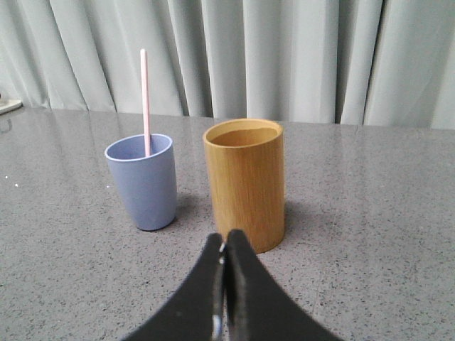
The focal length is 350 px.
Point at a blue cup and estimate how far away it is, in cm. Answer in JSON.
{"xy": [144, 180], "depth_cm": 39.3}
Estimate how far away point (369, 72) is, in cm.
64.3
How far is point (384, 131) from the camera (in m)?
0.643
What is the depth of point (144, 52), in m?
0.443
